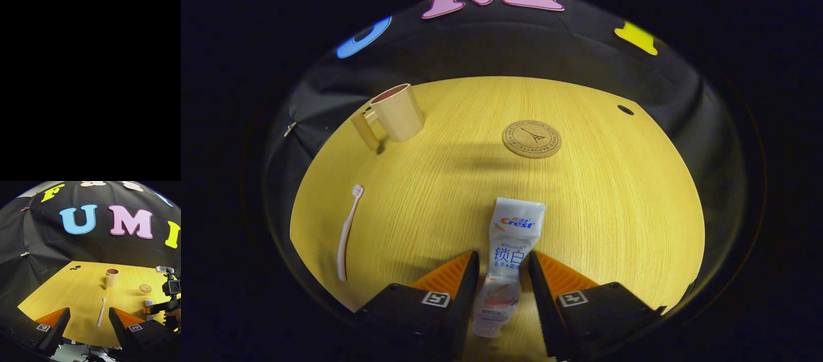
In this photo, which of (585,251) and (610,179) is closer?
(585,251)

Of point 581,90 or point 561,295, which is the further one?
point 581,90

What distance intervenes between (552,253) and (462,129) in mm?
243

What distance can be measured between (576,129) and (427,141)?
0.264 meters

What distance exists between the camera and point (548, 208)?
0.174 meters

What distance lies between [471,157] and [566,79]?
0.463 meters

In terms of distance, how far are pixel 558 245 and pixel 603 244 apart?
0.189 ft

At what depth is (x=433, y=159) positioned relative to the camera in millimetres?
216

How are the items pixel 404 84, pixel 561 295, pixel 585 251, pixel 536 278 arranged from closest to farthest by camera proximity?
pixel 561 295
pixel 536 278
pixel 585 251
pixel 404 84

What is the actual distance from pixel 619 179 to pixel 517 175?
156mm

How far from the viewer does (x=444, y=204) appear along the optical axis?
0.178m

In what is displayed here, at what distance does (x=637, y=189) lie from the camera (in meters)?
0.188

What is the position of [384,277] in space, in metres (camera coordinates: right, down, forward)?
(-0.141, 0.124, 0.122)

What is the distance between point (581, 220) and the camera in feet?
0.541

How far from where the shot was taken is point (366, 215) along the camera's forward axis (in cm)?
16.5

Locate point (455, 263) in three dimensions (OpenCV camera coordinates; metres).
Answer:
(-0.040, 0.075, 0.117)

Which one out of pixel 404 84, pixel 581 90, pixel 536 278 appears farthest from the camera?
pixel 581 90

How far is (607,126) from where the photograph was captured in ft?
0.893

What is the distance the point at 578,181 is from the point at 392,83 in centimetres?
71.6

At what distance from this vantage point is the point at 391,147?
234 mm

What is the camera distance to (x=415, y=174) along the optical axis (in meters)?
0.202

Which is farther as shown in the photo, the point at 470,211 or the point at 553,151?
the point at 553,151

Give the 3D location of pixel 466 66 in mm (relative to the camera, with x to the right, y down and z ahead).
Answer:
(-114, -429, 372)
